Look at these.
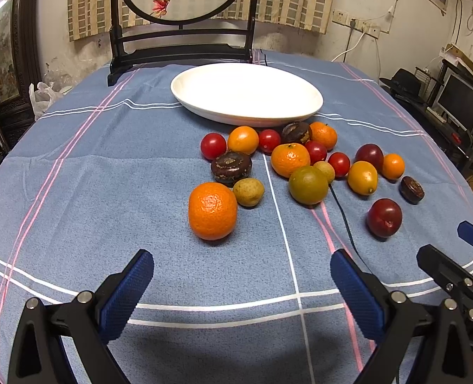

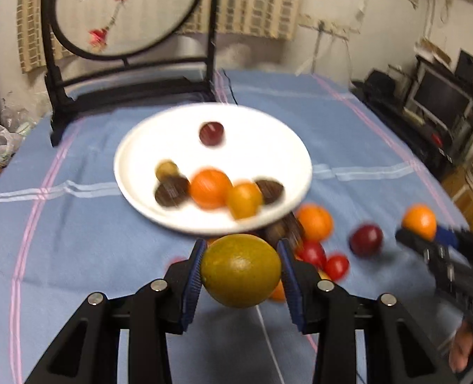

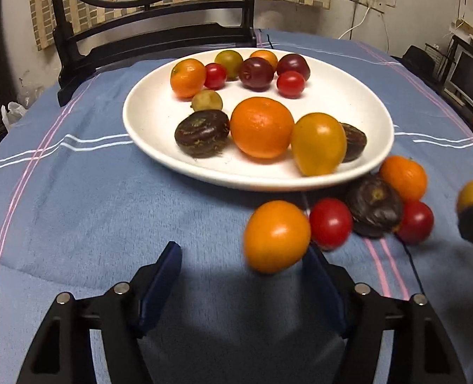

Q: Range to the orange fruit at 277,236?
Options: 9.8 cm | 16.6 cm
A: 9.8 cm
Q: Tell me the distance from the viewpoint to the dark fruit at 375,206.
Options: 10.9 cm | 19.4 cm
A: 10.9 cm
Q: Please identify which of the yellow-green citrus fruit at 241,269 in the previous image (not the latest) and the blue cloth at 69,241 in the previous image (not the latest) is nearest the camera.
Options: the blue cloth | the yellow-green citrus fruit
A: the yellow-green citrus fruit
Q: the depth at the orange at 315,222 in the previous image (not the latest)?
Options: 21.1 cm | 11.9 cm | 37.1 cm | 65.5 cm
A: 21.1 cm
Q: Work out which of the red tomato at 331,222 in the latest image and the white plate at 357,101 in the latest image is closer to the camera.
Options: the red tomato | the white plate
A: the red tomato
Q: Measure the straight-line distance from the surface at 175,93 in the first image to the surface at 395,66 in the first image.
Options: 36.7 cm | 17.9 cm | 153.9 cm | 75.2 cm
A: 153.9 cm
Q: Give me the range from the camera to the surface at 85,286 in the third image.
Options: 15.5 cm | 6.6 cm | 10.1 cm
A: 10.1 cm
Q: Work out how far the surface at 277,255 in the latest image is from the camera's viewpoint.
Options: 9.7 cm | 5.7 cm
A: 9.7 cm
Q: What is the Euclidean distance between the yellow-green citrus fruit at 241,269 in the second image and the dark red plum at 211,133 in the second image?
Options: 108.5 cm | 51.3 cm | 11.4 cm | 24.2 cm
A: 24.2 cm
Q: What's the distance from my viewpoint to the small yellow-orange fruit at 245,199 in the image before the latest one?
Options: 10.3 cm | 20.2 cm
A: 20.2 cm
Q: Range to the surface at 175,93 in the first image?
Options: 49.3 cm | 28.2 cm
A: 28.2 cm
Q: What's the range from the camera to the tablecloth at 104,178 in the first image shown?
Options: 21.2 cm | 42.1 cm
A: 21.2 cm
